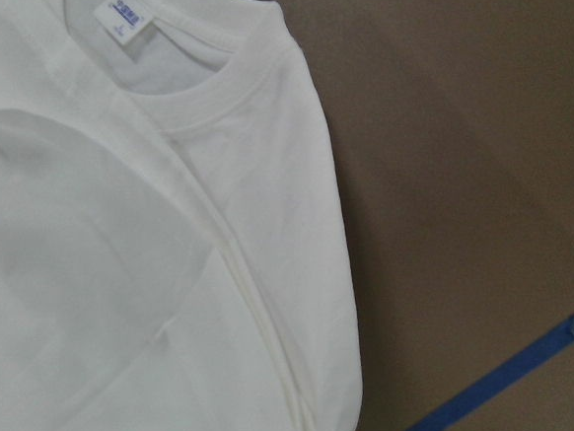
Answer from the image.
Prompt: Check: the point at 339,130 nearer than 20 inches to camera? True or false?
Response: true

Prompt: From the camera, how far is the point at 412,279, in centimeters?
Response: 22.7 centimeters

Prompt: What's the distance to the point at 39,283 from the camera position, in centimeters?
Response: 27.2 centimeters

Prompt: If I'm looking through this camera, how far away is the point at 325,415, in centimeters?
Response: 15.4 centimeters

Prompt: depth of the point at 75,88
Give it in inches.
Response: 10.7 inches

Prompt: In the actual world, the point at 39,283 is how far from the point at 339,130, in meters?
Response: 0.198 meters

